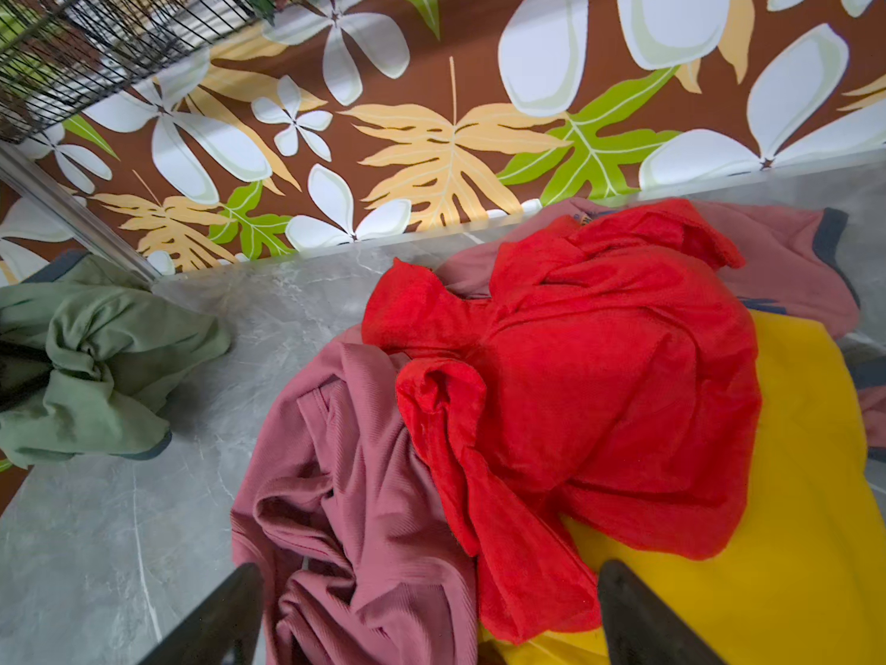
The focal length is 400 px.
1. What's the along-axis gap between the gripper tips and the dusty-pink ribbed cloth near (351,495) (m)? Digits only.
0.14
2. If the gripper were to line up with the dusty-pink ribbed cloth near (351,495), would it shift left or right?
left
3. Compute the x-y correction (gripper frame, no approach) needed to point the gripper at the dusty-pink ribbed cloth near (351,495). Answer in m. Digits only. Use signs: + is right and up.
[-0.05, -0.12]
